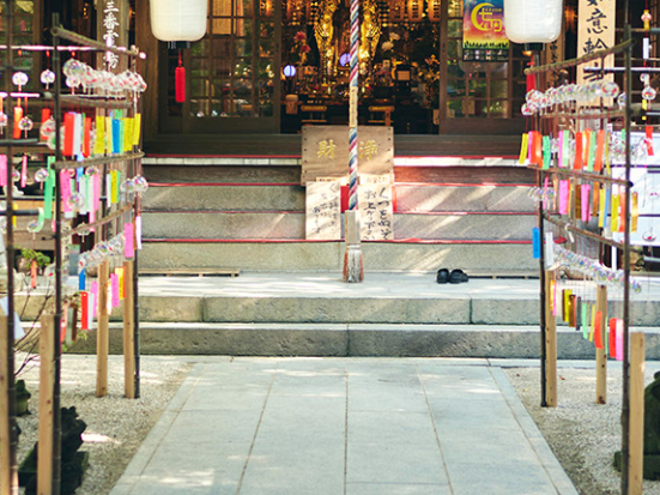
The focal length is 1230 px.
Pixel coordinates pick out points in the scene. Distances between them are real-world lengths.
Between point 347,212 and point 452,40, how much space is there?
4.18 metres

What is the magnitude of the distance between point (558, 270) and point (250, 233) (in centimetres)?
482

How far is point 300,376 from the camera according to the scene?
32.8ft

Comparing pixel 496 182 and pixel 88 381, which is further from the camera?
pixel 496 182

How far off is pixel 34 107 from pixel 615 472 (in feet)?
31.0

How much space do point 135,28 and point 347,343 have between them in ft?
22.2

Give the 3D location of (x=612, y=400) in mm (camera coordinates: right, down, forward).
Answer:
(2170, 1172, 9552)

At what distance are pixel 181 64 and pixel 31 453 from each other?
31.3ft

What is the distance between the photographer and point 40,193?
13.8 meters

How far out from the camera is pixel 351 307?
11.2 meters

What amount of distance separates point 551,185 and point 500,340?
2.17 m

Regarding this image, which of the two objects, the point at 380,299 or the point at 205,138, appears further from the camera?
the point at 205,138

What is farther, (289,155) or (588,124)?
(289,155)

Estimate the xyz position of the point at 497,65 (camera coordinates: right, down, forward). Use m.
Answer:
(2.16, -2.35, 15.82)

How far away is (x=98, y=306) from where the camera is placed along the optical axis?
851cm

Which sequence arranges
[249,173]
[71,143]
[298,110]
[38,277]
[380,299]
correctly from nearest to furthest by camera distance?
[71,143]
[38,277]
[380,299]
[249,173]
[298,110]

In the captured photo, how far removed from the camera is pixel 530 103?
8464mm

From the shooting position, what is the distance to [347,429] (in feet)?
26.9

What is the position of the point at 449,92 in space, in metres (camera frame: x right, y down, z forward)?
(1.54, -1.99, 15.76)

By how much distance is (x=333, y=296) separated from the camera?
1124cm

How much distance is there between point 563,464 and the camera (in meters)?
7.78

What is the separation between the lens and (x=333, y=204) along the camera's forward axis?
1331cm

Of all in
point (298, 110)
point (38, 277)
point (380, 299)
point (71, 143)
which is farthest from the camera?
point (298, 110)
